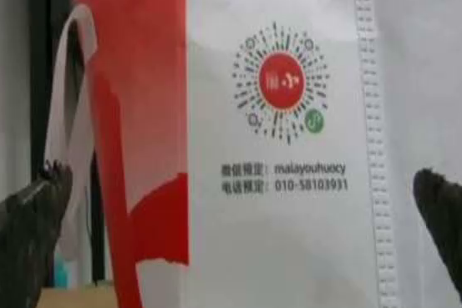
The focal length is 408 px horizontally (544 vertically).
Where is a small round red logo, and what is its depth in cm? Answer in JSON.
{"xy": [280, 84], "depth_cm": 19.1}
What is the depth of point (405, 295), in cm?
17.9
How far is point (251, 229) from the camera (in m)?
0.182
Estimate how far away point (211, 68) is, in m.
0.193
